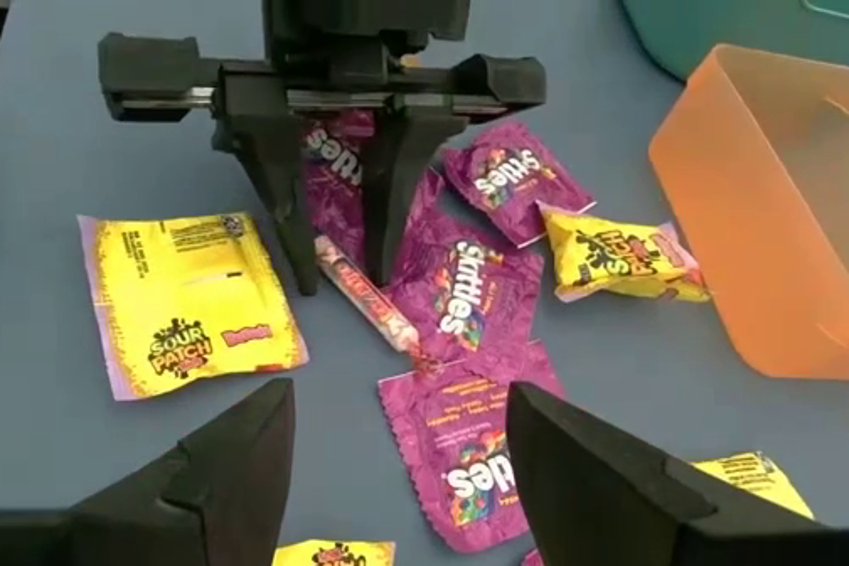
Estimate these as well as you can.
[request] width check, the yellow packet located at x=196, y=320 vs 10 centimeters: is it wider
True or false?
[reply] False
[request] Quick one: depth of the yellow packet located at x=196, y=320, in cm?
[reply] 21.2 centimeters
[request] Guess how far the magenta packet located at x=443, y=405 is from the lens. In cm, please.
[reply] 22.7 centimeters
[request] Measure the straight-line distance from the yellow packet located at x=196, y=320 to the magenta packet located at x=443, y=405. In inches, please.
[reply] 4.2 inches
